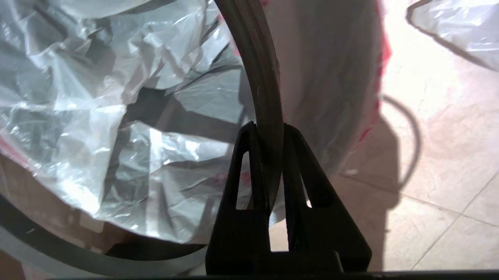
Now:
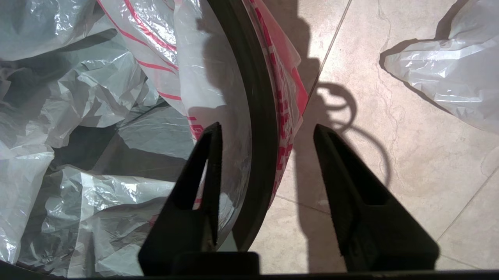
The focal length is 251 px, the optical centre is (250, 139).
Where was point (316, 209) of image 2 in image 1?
[344, 174]
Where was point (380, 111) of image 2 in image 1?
[409, 73]
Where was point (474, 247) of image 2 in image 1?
out of view
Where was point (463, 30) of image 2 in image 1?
out of view
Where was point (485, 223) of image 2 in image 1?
out of view
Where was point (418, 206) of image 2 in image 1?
[449, 168]
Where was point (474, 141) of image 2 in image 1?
out of view
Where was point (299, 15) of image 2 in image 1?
out of view
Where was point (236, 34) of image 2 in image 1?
moved
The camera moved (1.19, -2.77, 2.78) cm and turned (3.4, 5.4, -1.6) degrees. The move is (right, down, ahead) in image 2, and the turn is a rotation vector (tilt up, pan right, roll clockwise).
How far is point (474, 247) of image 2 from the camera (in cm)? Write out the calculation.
In image 1: out of view, so can't triangulate
Estimated depth ≈ 40.7 cm
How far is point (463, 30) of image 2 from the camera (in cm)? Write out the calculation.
In image 1: out of view, so can't triangulate
Estimated depth ≈ 27.5 cm
